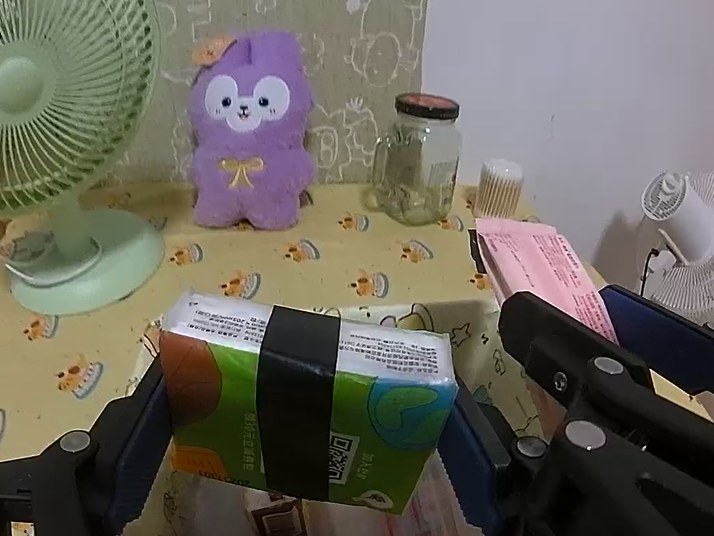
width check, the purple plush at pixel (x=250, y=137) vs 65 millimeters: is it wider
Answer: yes
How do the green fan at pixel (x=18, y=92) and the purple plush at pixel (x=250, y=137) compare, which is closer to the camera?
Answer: green fan
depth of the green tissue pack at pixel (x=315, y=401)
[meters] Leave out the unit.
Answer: 0.09
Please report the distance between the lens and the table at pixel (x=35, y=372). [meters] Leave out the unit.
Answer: 0.28
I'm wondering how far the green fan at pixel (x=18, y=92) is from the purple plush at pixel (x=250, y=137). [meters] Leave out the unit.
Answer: 0.25
